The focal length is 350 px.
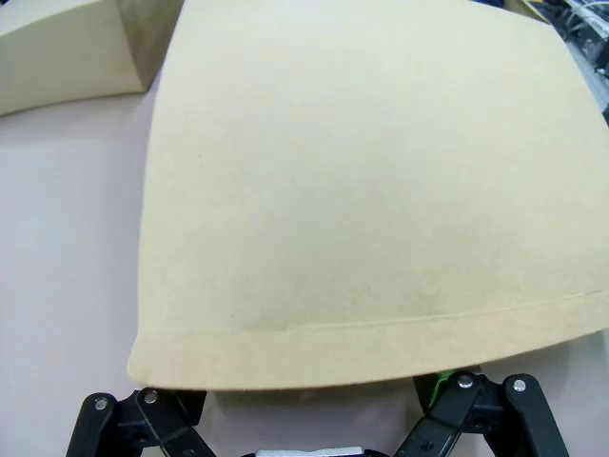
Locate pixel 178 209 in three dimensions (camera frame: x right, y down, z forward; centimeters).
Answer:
(-4.3, -0.8, 11.2)

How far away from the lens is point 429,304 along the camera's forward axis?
0.352 ft

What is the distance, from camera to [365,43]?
136 millimetres

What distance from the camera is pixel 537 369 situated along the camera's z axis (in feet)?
0.462

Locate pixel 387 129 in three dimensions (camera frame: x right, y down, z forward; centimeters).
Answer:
(3.1, -3.9, 12.3)

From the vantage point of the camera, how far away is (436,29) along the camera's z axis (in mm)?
142

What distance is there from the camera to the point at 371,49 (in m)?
0.135

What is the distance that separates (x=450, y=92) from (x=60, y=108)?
0.926ft

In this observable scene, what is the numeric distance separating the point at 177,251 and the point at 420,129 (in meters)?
0.099

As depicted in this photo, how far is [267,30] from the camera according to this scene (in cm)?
13.6

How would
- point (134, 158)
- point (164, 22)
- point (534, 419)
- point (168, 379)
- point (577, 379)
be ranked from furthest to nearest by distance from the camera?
point (164, 22), point (134, 158), point (577, 379), point (168, 379), point (534, 419)

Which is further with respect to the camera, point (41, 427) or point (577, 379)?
point (577, 379)

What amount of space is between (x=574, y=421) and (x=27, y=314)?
308 millimetres

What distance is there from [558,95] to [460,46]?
62mm

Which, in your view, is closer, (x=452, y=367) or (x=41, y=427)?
(x=452, y=367)

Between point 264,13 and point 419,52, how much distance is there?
0.075 meters

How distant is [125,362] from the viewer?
139mm

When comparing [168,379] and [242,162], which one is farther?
[242,162]

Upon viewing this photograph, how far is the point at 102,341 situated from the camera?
5.59 inches

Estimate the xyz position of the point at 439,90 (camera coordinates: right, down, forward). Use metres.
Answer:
(0.057, -0.061, 0.130)

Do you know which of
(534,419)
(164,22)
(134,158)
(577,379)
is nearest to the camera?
(534,419)

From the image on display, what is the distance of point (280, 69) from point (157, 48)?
0.162 m

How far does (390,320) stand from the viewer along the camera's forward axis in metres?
0.106
